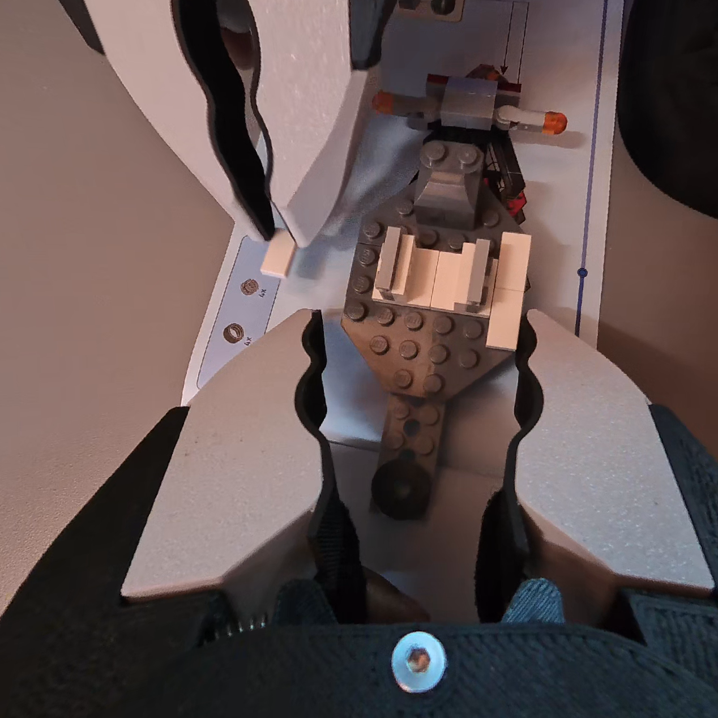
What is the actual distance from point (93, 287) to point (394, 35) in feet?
0.471

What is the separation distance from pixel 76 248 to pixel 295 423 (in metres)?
0.131

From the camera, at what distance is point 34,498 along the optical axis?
0.156m

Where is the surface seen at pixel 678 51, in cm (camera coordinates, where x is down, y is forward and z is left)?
(-10.0, 13.1, -10.4)

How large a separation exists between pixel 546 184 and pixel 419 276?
0.067 meters

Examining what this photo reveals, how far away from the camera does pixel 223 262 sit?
0.535 ft

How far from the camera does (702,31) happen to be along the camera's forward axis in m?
0.130

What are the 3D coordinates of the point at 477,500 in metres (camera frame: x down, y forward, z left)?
(0.041, 0.130, -0.036)

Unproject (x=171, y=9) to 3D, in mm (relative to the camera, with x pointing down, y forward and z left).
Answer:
(-76, 104, 39)

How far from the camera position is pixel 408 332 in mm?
123

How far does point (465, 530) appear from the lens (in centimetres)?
12.9

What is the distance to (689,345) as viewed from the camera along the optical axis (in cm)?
12.8

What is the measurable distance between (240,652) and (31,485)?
0.134 m

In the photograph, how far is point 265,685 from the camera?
5.1 cm

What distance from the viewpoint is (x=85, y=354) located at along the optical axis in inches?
6.48

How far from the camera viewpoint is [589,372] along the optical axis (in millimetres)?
92

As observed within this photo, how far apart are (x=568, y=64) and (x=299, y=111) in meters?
0.116
